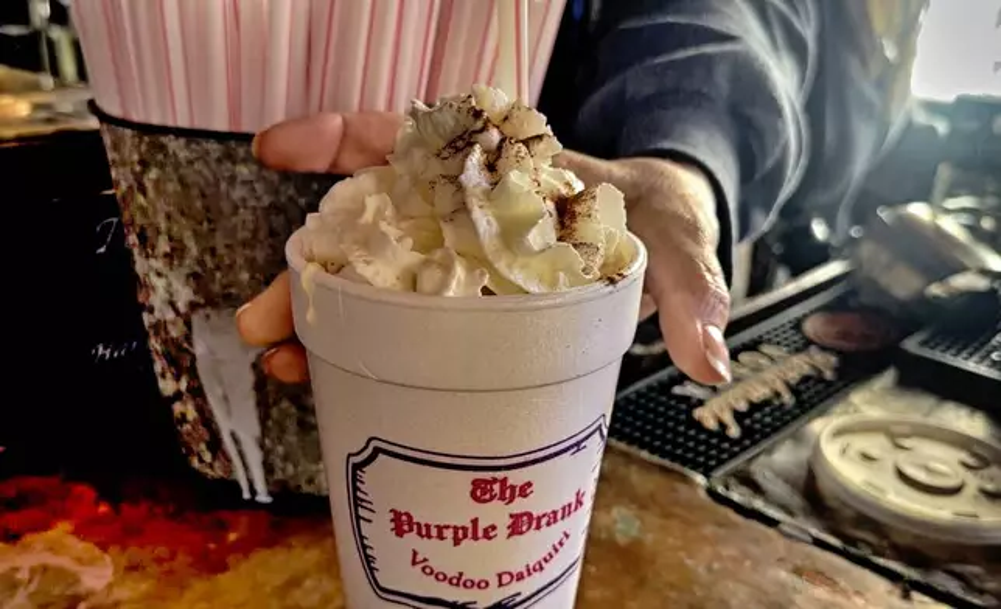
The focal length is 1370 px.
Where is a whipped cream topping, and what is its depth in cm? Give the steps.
Pixel: (471, 210)
Edges: (306, 219), (624, 207)
Span in pixels = √((624 - 306)² + (219 - 207)²) = 318 px
Real span ≈ 8.6 cm
Distance from the camera = focal length · real span / span in pixels = 1370 · 8.6 / 318 = 37.1 cm
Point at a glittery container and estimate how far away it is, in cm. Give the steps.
Pixel: (202, 285)
Edges: (177, 129), (265, 499)
Span in pixels = √((265 - 177)² + (499 - 129)²) = 380 px
Real span ≈ 12.0 cm
Distance from the camera = focal length · real span / span in pixels = 1370 · 12.0 / 380 = 43.3 cm
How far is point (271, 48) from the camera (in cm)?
39.2
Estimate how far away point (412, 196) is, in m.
0.379
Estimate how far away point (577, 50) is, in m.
0.613
